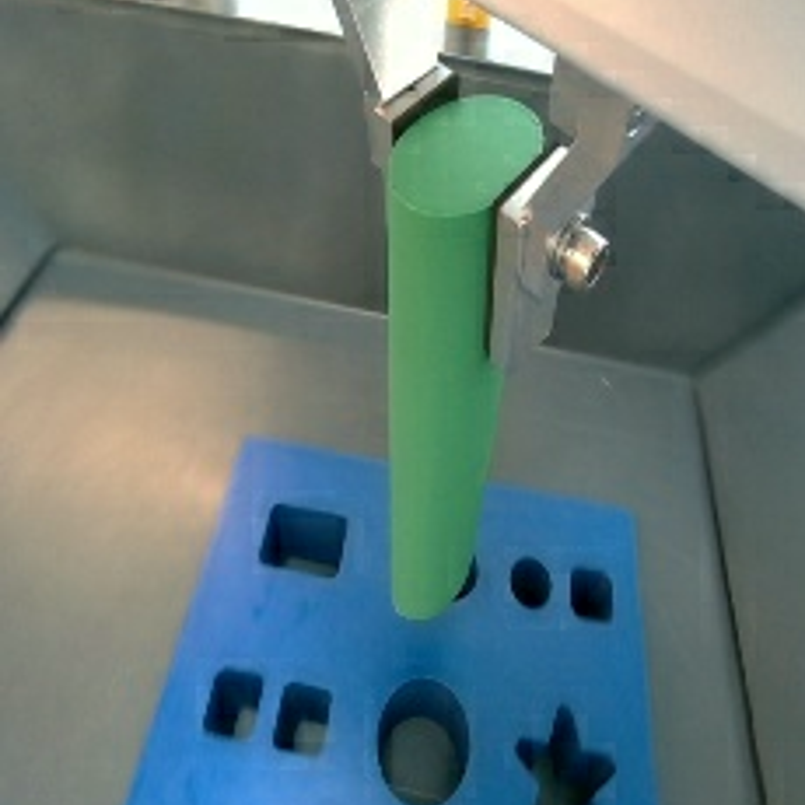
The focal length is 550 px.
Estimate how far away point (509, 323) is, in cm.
12.4
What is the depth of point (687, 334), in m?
0.422
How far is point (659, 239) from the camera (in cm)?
38.8
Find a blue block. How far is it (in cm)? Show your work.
Location: (292, 624)
Opposite edges: (180, 647), (642, 647)
Apparent size = 642 − 180 = 462 px
Real size ≈ 22.8 cm
Depth = focal length × real size ÷ apparent size = 550 × 22.8 ÷ 462 = 27.1 cm
